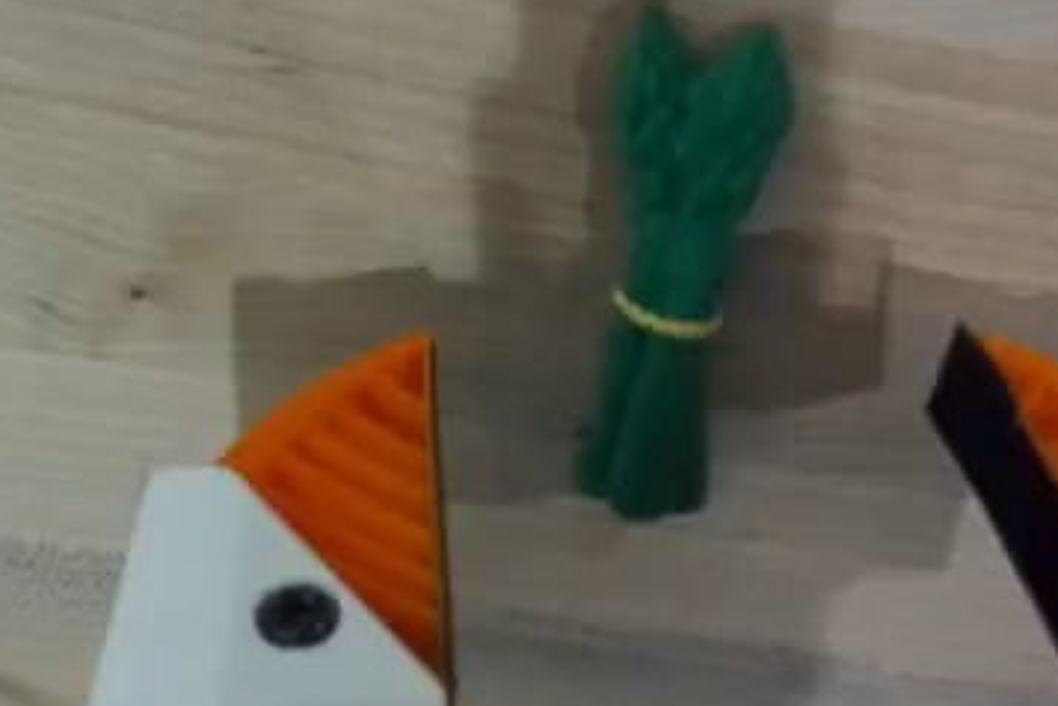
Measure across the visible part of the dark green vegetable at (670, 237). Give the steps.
True span ≈ 6.8 cm
Edge pixels: (609, 506), (713, 52)
Span in pixels = sqrt((713 - 609)^2 + (506 - 52)^2) = 466 px
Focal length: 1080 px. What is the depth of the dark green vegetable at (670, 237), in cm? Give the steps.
Depth = focal length * true span / span in pixels = 1080 * 6.8 / 466 = 15.8 cm
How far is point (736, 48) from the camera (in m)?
0.141
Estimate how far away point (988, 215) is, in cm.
15.8
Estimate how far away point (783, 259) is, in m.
0.161
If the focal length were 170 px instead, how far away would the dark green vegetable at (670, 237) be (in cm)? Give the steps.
Depth = focal length * true span / span in pixels = 170 * 6.8 / 466 = 2.5 cm
